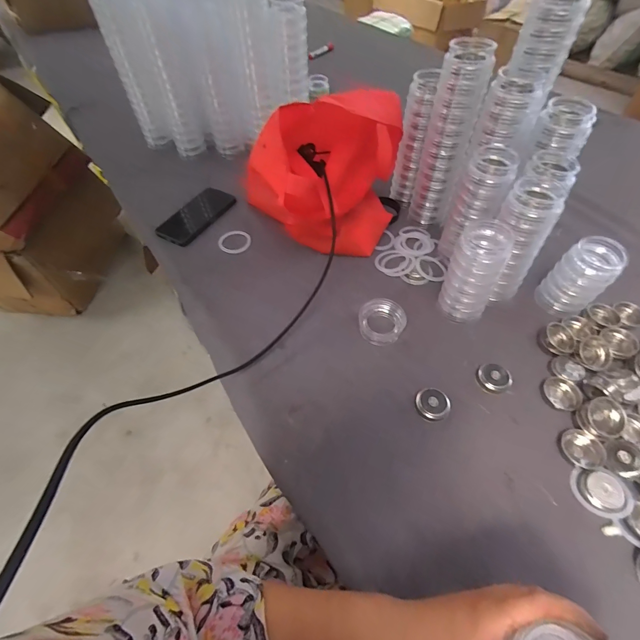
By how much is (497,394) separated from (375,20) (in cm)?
242.5

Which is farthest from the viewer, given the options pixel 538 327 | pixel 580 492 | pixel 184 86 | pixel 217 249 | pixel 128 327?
pixel 128 327

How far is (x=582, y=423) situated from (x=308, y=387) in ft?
1.148

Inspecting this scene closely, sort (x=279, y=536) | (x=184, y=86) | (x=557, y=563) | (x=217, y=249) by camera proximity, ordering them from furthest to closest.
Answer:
(x=184, y=86), (x=217, y=249), (x=279, y=536), (x=557, y=563)

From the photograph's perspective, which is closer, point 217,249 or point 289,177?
point 289,177

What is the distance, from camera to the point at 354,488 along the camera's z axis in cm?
39.6

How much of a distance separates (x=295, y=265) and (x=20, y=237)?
1.136 meters

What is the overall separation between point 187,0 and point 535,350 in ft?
2.776

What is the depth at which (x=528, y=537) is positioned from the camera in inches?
14.12

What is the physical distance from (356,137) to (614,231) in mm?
590

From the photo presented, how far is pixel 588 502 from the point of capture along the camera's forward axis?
0.382 meters

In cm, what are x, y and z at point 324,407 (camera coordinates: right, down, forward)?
(0.6, 11.7, 44.8)

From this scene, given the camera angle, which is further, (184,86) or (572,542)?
(184,86)

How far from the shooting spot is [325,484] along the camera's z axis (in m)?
0.399

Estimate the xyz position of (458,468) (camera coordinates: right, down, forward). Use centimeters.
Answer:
(16.6, 17.9, 40.3)

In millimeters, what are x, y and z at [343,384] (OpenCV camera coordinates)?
(33, 90, 467)

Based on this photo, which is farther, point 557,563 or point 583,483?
point 583,483

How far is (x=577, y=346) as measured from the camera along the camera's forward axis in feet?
1.558

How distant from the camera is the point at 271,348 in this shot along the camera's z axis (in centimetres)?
48.8

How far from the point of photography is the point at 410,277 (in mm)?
579

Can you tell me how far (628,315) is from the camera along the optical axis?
524 millimetres

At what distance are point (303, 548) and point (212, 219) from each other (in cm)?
59.9

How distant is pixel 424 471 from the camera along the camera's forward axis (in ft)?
1.319
